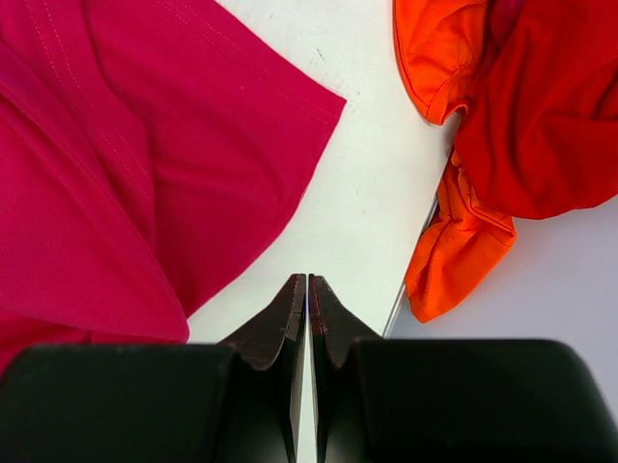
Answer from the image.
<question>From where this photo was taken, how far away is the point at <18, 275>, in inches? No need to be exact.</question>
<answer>About 7 in.</answer>
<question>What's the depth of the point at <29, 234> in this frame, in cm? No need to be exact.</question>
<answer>About 18 cm.</answer>
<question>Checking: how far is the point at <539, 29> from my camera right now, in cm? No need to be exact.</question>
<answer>About 27 cm.</answer>
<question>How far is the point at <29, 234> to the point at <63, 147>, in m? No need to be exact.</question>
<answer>About 0.05 m.</answer>
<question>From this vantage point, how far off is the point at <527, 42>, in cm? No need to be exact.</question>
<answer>About 28 cm.</answer>
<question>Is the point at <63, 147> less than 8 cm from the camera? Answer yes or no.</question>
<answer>No.</answer>
